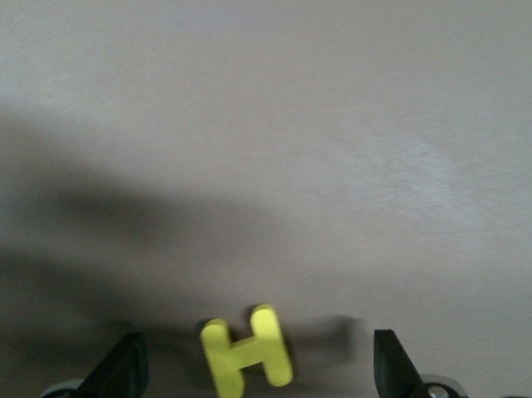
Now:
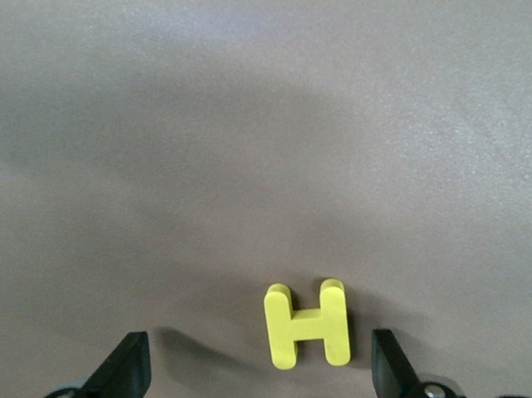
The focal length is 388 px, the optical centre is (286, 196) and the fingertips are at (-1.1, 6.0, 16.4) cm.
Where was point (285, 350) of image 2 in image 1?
[229, 381]
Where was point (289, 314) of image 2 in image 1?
[228, 343]
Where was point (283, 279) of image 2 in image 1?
[216, 314]
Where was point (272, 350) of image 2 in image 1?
[217, 383]
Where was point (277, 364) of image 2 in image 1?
[224, 397]
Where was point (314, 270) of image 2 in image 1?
[244, 300]
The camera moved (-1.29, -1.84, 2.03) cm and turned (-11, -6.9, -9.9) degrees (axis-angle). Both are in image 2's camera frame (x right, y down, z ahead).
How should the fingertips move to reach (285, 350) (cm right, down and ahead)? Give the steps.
Match in image 1: (229, 381)
Lens distortion: small
Corrected for the turn = (229, 381) rotated by (11, 6.9, 9.9) degrees = (256, 287)
Disparity in y = 287 - 350 = -63 px
Pixels from centre = 287 - 196 = 91 px
Depth = (focal length * move down - pixels from centre * move ahead) / disparity = (388 * (-1.84) - 91 * 2.03) / (-63) = (-713.92 - 184.73) / (-63) = -898.65 / (-63) = 14.3 cm
Right of the camera = (x - centre x) * depth / focal length = (285 - 286) * 14.3 / 388 = 0.0 cm
Down from the camera = (y - centre y) * depth / focal length = (350 - 196) * 14.3 / 388 = 5.7 cm
Offset = (right, down, depth) - fingertips = (0.0, 5.7, 14.3) - (-1.1, 6.0, 16.4) = (1.1, -0.3, -2.1) cm
Between the fingers? yes
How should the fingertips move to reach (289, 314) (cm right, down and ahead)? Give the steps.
Match in image 1: (228, 343)
Lens distortion: small
Corrected for the turn = (228, 343) rotated by (11, 6.9, 9.9) degrees = (260, 254)
Disparity in y = 254 - 314 = -60 px
Pixels from centre = 254 - 196 = 58 px
Depth = (focal length * move down - pixels from centre * move ahead) / disparity = (388 * (-1.84) - 58 * 2.03) / (-60) = (-713.92 - 117.74) / (-60) = -831.66 / (-60) = 13.9 cm
Right of the camera = (x - centre x) * depth / focal length = (289 - 286) * 13.9 / 388 = 0.1 cm
Down from the camera = (y - centre y) * depth / focal length = (314 - 196) * 13.9 / 388 = 4.2 cm
Offset = (right, down, depth) - fingertips = (0.1, 4.2, 13.9) - (-1.1, 6.0, 16.4) = (1.2, -1.8, -2.5) cm
Between the fingers? no
